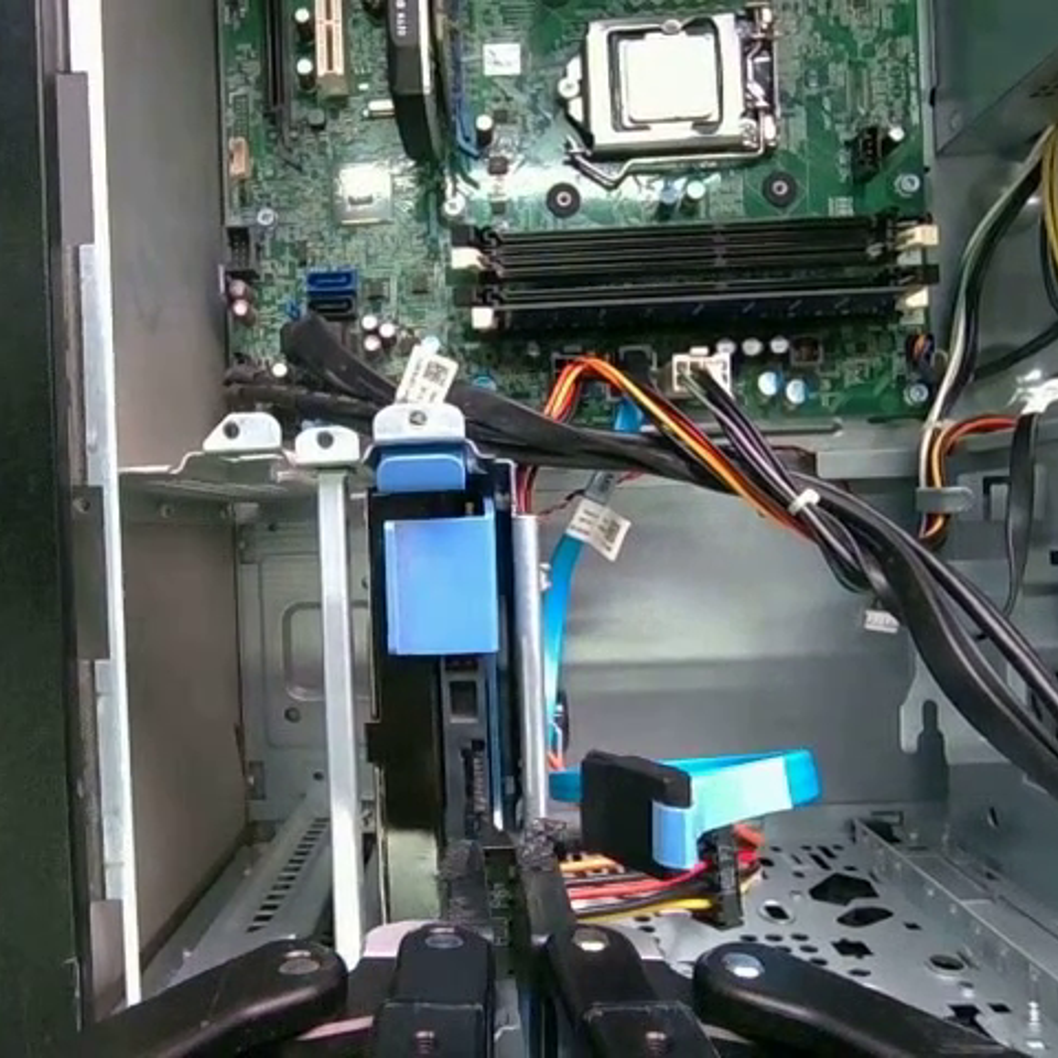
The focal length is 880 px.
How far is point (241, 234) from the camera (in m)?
0.30
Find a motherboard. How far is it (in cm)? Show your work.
Pixel: (671, 188)
Edge pixels: (225, 210), (924, 210)
Apparent size = 924 - 225 = 699 px
Physical size: about 24.3 cm
Depth = focal length * physical size / apparent size = 880 * 24.3 / 699 = 30.6 cm
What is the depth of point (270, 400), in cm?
26.2
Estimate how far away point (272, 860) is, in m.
0.27
